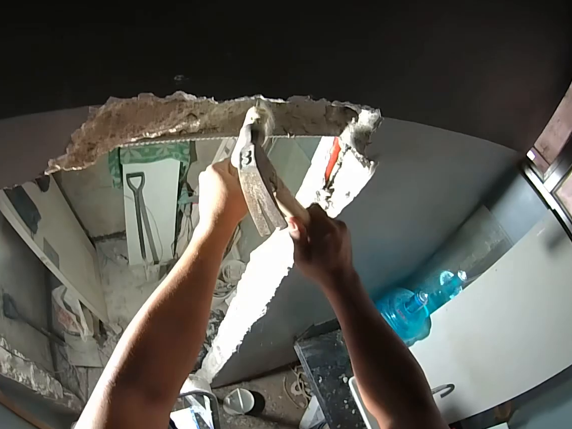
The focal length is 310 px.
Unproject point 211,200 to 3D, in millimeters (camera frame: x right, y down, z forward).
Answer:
(-103, -19, 417)

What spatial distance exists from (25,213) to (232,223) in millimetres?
1327

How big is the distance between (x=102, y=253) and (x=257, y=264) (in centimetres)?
260.9

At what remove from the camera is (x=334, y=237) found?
1.348ft

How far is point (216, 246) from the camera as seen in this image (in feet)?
1.289

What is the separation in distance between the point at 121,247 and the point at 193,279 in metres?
2.904

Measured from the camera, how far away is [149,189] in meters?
2.253

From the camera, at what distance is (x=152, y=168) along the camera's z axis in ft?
7.106

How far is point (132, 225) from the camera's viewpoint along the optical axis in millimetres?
2281

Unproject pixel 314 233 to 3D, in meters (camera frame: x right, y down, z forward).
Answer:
(0.038, 0.025, 0.412)

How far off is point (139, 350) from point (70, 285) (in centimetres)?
185.0

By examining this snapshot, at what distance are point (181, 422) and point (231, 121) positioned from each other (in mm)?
1011

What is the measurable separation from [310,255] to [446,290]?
1.424 metres

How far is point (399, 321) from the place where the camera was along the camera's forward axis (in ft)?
4.250

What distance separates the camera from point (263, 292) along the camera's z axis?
0.877 m

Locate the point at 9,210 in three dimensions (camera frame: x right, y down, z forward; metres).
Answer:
(-1.177, -0.041, 0.931)

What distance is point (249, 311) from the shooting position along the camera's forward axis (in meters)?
0.989

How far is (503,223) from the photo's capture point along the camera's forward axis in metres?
1.280
